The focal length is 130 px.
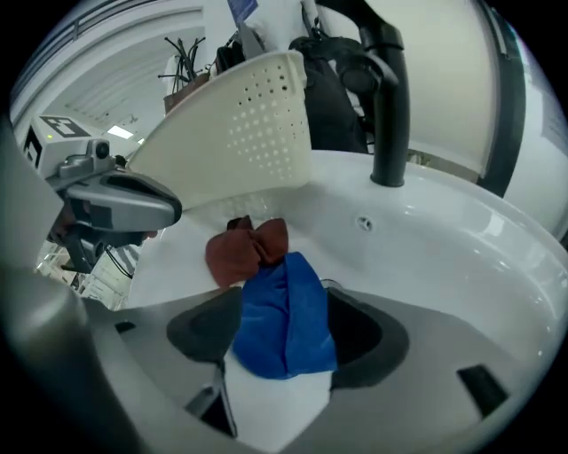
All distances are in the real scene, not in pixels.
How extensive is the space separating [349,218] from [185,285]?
287 millimetres

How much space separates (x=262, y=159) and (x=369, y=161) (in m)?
0.170

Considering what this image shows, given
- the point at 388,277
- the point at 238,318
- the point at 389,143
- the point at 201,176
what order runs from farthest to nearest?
the point at 201,176
the point at 388,277
the point at 389,143
the point at 238,318

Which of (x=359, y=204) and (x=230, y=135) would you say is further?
(x=359, y=204)

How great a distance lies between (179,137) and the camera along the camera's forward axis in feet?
0.405

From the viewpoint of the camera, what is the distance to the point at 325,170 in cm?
20.1

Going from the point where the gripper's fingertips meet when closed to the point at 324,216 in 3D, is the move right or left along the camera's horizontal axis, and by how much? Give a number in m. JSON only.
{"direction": "right", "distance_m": 0.069}

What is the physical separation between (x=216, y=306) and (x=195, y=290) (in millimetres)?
192

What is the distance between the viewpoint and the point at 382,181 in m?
0.137

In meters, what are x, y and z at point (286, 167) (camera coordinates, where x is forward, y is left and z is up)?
(0.147, -0.003, 0.067)

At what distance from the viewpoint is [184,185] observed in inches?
7.05

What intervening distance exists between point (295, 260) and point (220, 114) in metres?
0.211

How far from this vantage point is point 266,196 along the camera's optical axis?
0.276m

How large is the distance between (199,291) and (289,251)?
17.8cm

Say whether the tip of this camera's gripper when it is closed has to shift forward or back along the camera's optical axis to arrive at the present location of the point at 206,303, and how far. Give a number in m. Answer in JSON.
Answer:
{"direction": "back", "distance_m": 0.050}

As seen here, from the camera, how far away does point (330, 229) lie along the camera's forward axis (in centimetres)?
19.8

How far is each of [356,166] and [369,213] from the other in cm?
9.3

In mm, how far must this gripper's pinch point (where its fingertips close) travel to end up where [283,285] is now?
85

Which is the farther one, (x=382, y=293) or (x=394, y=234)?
(x=382, y=293)

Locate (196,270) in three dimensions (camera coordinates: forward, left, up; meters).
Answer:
(0.214, 0.159, -0.085)

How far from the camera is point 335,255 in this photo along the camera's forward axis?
207 mm

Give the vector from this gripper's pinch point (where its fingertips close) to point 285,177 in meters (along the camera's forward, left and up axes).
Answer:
(0.050, -0.009, 0.110)

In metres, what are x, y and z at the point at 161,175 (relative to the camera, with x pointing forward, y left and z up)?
(0.164, 0.195, 0.080)

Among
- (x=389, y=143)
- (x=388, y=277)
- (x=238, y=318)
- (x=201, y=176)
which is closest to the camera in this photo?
(x=238, y=318)

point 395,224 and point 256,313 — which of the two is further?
point 256,313

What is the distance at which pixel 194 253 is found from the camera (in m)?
0.233

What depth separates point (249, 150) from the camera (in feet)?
0.444
